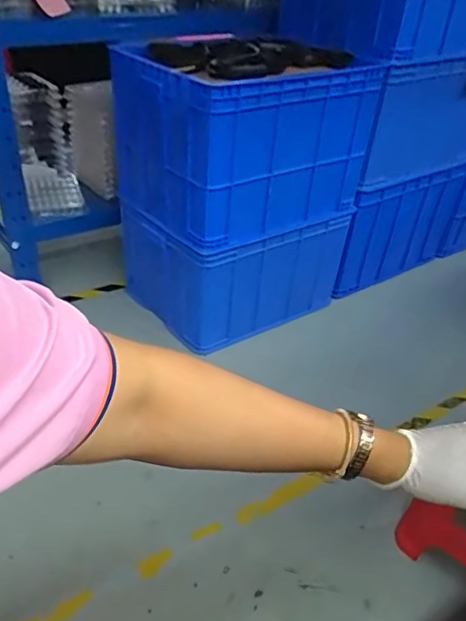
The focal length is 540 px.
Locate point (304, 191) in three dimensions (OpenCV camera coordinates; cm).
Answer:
(18.2, -29.1, 147.7)

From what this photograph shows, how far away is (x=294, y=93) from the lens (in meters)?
1.316

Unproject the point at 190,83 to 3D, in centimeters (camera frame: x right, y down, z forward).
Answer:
(-9.4, -46.0, 121.8)

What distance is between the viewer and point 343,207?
1.588m

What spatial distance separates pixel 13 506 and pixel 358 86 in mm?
1237

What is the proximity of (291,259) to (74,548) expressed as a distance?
3.123ft

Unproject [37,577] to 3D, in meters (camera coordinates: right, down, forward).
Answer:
(-0.370, 0.509, 0.930)

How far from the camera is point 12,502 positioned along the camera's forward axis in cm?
103.3

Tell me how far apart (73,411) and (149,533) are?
2.856 feet

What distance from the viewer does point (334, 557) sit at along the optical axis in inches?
40.43

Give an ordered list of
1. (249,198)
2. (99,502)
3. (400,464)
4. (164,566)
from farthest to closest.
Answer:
1. (249,198)
2. (99,502)
3. (164,566)
4. (400,464)

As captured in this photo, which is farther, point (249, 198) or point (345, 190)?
point (345, 190)

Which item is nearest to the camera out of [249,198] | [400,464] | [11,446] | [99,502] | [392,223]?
[11,446]

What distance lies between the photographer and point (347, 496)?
1.127 m

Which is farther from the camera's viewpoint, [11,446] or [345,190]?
[345,190]

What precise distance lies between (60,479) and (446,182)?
1.498 m

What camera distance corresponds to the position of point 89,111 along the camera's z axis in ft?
5.611

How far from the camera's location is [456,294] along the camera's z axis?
1.902 m

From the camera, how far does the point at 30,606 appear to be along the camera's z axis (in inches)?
34.76

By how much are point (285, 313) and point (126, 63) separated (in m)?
0.772

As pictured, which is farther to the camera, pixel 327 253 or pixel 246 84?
pixel 327 253

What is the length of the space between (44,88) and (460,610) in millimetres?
1792

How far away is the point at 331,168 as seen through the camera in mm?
1475
